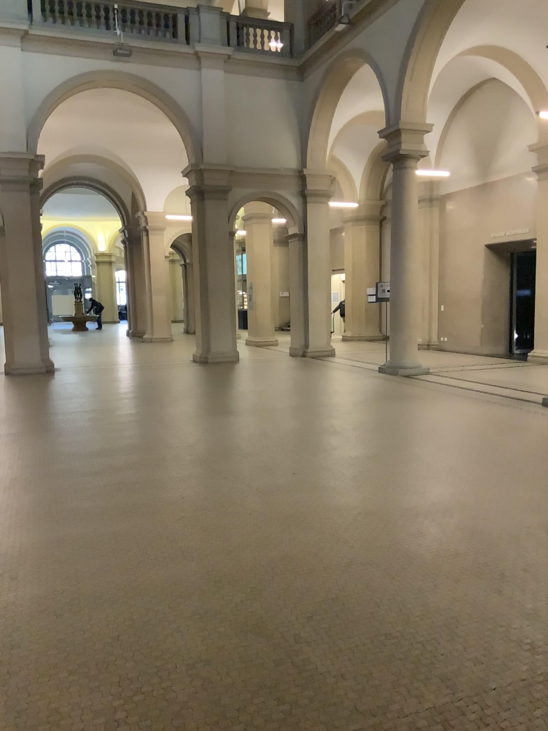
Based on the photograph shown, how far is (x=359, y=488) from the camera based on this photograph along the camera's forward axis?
483 cm

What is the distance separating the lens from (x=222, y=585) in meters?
3.29

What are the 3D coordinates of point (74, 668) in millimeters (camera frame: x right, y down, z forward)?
(-846, 1323, 2578)

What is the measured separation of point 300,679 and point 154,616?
85 cm

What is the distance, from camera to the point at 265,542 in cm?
385

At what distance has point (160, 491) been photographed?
15.8ft

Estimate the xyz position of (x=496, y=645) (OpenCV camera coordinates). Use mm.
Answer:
(989, 1272, 2676)

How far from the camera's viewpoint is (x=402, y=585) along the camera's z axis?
10.6 ft

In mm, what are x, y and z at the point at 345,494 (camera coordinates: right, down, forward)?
(564, 1062, 4711)

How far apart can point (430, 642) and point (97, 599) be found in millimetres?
1684

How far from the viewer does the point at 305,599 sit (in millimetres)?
3111

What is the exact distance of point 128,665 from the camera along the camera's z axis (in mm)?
2588

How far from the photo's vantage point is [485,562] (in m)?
3.48

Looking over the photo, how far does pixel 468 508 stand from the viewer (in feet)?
14.2
